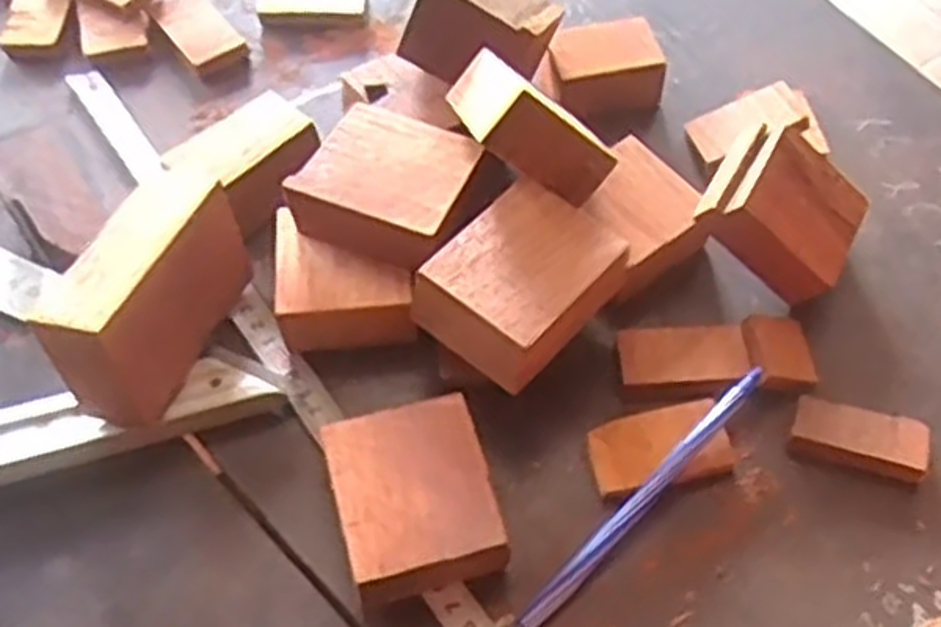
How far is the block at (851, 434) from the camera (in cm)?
40.4
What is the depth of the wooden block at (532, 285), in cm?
38.8
